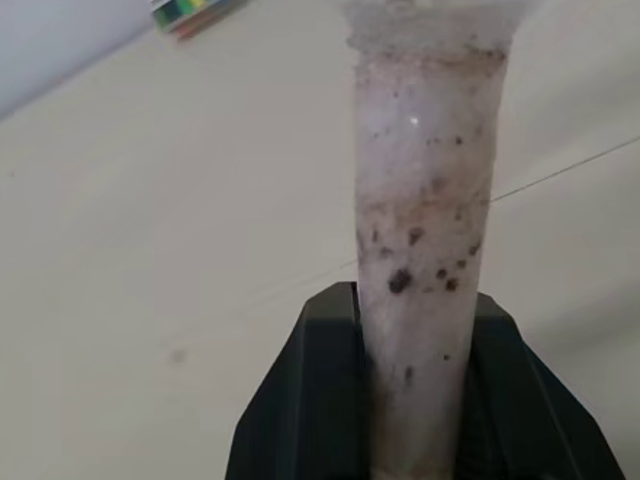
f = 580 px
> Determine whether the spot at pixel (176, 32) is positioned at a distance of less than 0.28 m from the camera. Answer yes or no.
no
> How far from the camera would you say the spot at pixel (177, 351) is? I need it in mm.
That's 191 mm.
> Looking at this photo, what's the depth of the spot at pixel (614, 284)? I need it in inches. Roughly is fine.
Looks like 5 in.
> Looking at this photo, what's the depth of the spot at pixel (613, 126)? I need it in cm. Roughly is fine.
Somewhere near 16 cm.
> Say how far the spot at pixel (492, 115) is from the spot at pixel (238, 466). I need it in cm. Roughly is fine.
Looks like 5 cm.
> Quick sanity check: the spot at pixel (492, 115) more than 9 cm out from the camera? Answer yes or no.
no
